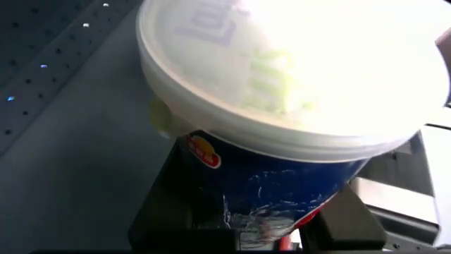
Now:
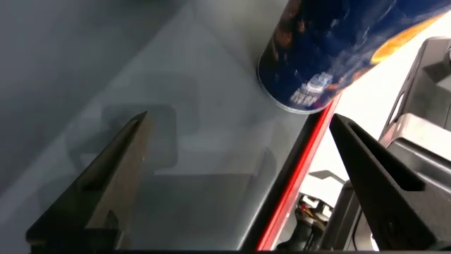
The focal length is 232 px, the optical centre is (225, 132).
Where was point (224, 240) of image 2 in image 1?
out of view
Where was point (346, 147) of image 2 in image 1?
on the gripper
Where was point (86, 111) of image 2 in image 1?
out of view
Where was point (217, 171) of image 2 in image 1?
out of view
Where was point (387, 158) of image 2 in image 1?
on the gripper
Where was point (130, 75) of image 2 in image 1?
out of view
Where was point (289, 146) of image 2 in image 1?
out of view
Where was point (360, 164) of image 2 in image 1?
on the gripper
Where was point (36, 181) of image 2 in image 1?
out of view
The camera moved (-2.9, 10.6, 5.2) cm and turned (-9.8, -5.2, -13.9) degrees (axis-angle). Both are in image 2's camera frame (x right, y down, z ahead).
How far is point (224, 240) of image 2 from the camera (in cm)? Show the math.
Match in image 1: out of view, so can't triangulate
Depth: about 13.8 cm
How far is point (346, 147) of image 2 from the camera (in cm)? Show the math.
Match in image 1: it moves with the camera, so can't triangulate
Depth: about 11.4 cm
